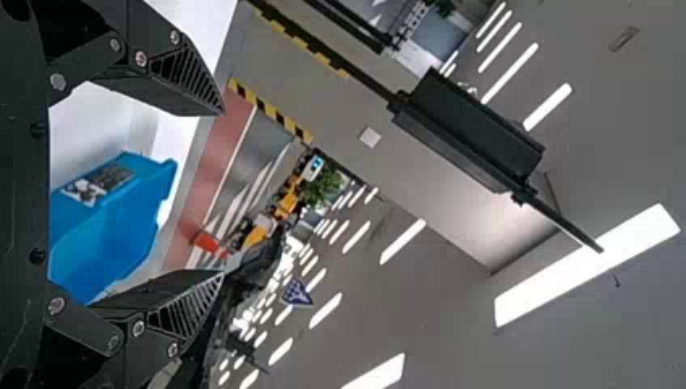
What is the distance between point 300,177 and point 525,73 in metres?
6.868

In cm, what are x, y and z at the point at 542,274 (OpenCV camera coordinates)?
(136.7, 55.9, 238.5)

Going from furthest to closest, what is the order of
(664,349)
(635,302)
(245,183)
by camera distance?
(245,183), (635,302), (664,349)

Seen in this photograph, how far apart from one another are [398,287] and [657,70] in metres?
3.256

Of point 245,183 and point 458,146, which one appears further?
point 245,183

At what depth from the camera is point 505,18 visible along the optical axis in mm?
8922

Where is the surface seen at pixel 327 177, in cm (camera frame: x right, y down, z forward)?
(-50.8, -50.8, 1131.0)

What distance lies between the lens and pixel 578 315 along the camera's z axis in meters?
1.938

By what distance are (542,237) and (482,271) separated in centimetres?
62.4

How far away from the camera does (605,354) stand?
1667 mm

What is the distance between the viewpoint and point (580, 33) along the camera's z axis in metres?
4.576

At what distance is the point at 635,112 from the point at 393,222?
13.873 ft

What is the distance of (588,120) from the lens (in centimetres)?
315.1

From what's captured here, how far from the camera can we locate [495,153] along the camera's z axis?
172.0 cm

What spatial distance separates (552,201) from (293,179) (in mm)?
8521

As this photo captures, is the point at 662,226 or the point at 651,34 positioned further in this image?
the point at 651,34

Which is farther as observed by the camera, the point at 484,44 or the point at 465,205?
the point at 484,44

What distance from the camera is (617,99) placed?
2974 mm

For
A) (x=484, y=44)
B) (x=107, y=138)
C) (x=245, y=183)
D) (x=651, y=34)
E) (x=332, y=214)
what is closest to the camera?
(x=107, y=138)

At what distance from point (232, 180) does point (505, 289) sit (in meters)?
3.697

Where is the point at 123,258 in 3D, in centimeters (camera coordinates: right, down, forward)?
(-46.6, 13.9, 73.8)

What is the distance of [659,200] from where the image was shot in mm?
2022

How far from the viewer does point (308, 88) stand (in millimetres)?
2591
